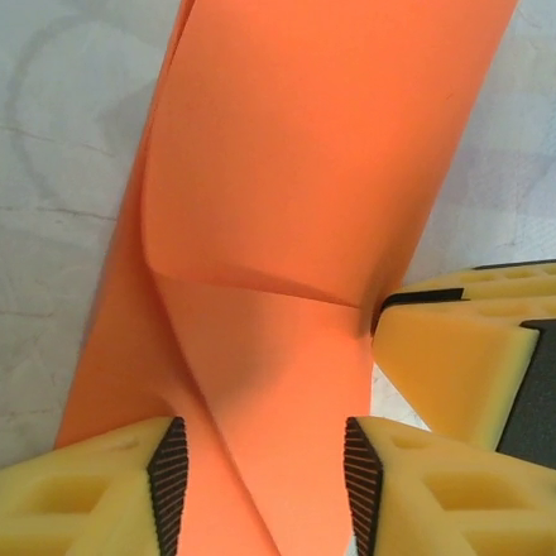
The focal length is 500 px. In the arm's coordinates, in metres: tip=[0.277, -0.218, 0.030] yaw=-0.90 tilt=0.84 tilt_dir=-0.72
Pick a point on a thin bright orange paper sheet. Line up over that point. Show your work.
Thin bright orange paper sheet: at (331, 139)
Spot straight below the gripper: (215, 412)
Offset right in the picture ~ 0.035 m
Offset up in the picture ~ 0.052 m
Picture right, in the arm's axes = (cos(yaw), sin(yaw)) = (cos(-0.90), sin(-0.90)) = (0.622, -0.783)
Picture up, in the arm's axes = (-sin(yaw), cos(yaw)) = (0.783, 0.622)
Move = offset right * picture right + offset up * picture up = 0.035 * (0.622, -0.783) + 0.052 * (0.783, 0.622) = (0.062, 0.005) m
Target = tip + move = (0.277, -0.218) + (0.062, 0.005) = (0.339, -0.213) m
Length of the move = sqrt(0.062**2 + 0.005**2) = 0.062 m
Already lined up (within 0.02 m)? 0.062 >= 0.02, so no
